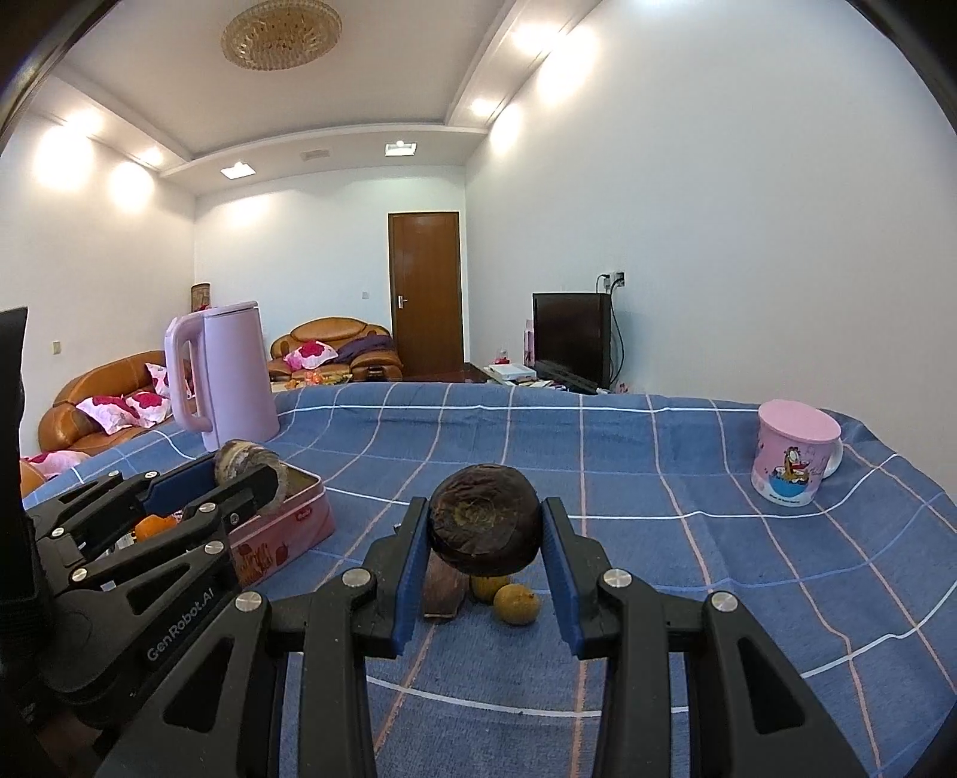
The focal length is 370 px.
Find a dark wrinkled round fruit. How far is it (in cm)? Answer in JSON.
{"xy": [484, 517], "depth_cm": 10.7}
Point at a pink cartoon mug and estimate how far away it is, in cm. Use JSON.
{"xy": [791, 456], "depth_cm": 25.7}
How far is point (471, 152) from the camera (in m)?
3.52
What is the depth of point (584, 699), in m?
0.14
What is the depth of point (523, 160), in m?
2.35
